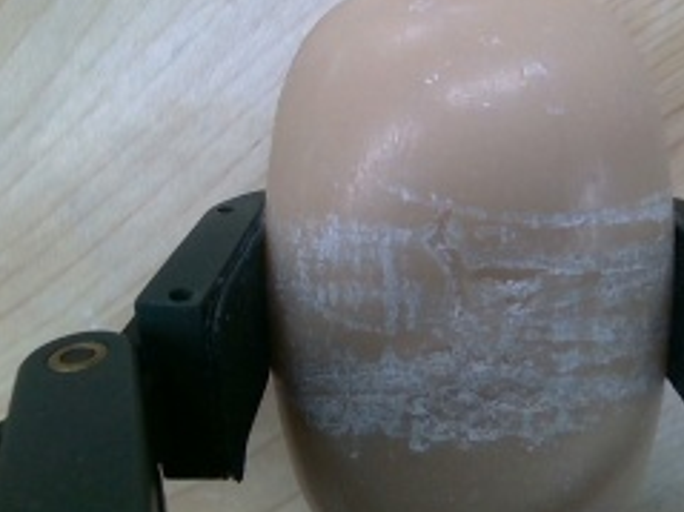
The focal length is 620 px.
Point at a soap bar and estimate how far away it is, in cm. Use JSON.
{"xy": [470, 190], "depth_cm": 6.5}
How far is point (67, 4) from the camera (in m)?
0.11
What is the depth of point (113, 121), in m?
0.12
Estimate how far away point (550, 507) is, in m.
0.07
